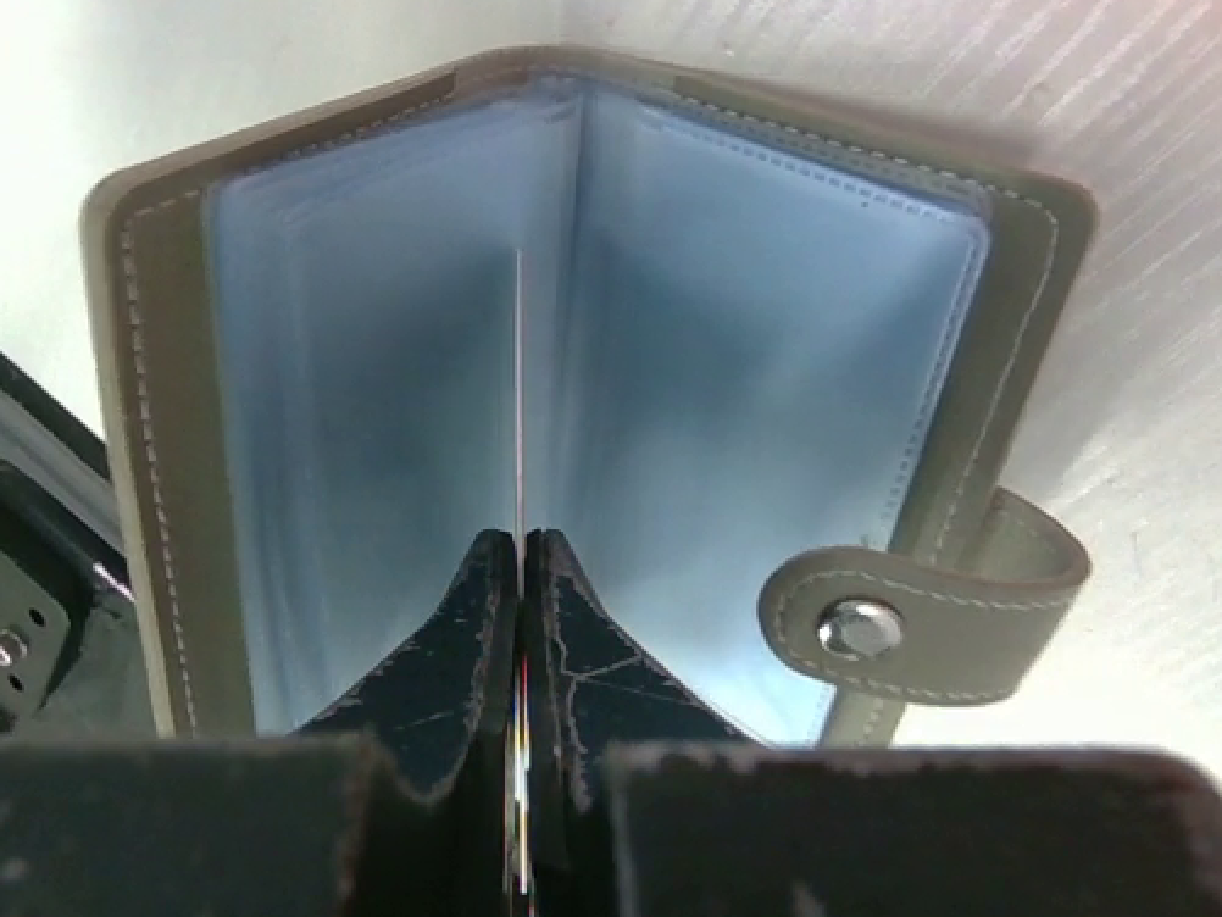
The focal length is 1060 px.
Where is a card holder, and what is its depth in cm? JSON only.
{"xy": [540, 293], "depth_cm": 16.8}
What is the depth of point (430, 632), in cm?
10.2
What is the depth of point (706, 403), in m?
0.169
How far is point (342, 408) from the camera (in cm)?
14.1
